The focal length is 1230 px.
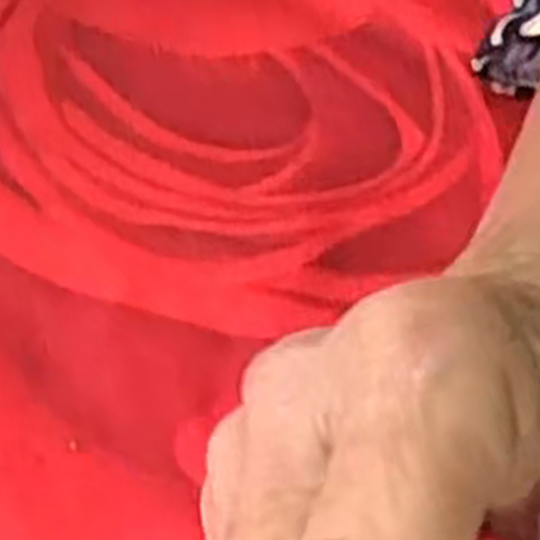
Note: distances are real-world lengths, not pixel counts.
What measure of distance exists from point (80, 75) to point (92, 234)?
2.33 inches

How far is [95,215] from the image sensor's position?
1.033 feet

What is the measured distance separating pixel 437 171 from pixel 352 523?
0.615 feet

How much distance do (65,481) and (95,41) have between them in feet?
0.47

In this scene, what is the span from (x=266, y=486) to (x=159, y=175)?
15.8cm

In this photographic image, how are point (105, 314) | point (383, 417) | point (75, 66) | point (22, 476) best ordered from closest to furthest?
point (383, 417), point (22, 476), point (105, 314), point (75, 66)

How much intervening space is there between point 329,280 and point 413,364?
13.6 cm

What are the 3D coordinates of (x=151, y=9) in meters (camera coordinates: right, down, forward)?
(-0.035, -0.078, 0.363)

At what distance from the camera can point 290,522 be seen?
177 mm

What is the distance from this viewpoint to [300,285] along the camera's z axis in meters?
0.31

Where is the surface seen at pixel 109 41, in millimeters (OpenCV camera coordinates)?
(-47, -67, 355)

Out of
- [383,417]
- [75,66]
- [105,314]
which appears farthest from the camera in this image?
[75,66]

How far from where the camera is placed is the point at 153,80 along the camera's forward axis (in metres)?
0.35

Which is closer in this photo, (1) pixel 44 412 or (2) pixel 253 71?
(1) pixel 44 412

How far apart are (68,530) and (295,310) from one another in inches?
3.13

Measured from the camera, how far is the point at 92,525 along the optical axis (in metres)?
0.26

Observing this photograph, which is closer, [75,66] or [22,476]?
[22,476]

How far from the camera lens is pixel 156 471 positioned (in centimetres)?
27.0

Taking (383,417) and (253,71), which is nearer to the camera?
(383,417)

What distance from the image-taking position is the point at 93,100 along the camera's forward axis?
0.34 meters

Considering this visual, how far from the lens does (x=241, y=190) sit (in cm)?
32.5

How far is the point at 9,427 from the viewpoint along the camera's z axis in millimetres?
271

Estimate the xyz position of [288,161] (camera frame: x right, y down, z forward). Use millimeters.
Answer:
(5, -29, 334)
